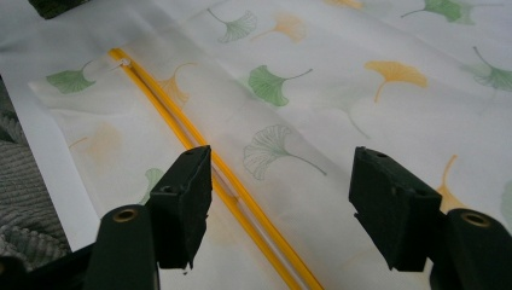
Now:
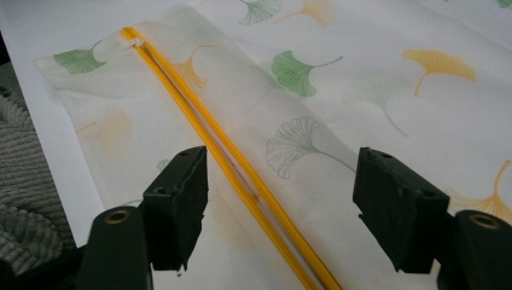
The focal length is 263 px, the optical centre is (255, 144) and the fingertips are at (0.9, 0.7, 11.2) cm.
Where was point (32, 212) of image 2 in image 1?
[41, 232]
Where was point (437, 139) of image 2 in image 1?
[395, 140]
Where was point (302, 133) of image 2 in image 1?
[275, 139]
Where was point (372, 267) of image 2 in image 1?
[339, 256]
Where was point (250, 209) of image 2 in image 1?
[230, 209]
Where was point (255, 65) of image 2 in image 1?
[233, 80]
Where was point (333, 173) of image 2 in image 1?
[303, 174]
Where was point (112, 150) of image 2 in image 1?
[104, 162]
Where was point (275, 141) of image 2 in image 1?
[251, 147]
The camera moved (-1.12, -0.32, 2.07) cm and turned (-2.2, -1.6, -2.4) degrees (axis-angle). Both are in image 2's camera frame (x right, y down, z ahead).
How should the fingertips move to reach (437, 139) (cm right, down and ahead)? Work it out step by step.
Match in image 1: (395, 140)
Lens distortion: small
Corrected for the turn = (395, 140) rotated by (2.2, 1.6, 2.4) degrees = (405, 136)
Parallax in x = 405 - 437 = -32 px
Pixels from centre = 405 - 255 = 150 px
Depth = (focal length · move right - pixels from centre · move ahead) / parallax = (263 · (-1.12) - 150 · 2.07) / (-32) = (-294.56 - 310.5) / (-32) = -605.06 / (-32) = 18.9 cm
Right of the camera = (x - centre x) · depth / focal length = (437 - 255) · 18.9 / 263 = 13.1 cm
Down from the camera = (y - centre y) · depth / focal length = (139 - 144) · 18.9 / 263 = -0.4 cm
Offset = (right, down, depth) - fingertips = (13.1, -0.4, 18.9) - (0.9, 0.7, 11.2) = (12.2, -1.1, 7.7) cm
Is that point where the fingertips would close? no
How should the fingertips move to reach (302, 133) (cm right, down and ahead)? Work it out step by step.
Match in image 1: (275, 139)
Lens distortion: small
Corrected for the turn = (275, 139) rotated by (2.2, 1.6, 2.4) degrees = (283, 130)
Parallax in x = 283 - 302 = -19 px
Pixels from centre = 283 - 255 = 28 px
Depth = (focal length · move right - pixels from centre · move ahead) / parallax = (263 · (-1.12) - 28 · 2.07) / (-19) = (-294.56 - 57.96) / (-19) = -352.52 / (-19) = 18.6 cm
Right of the camera = (x - centre x) · depth / focal length = (302 - 255) · 18.6 / 263 = 3.3 cm
Down from the camera = (y - centre y) · depth / focal length = (133 - 144) · 18.6 / 263 = -0.8 cm
Offset = (right, down, depth) - fingertips = (3.3, -0.8, 18.6) - (0.9, 0.7, 11.2) = (2.4, -1.5, 7.4) cm
Is that point where the fingertips would close? no
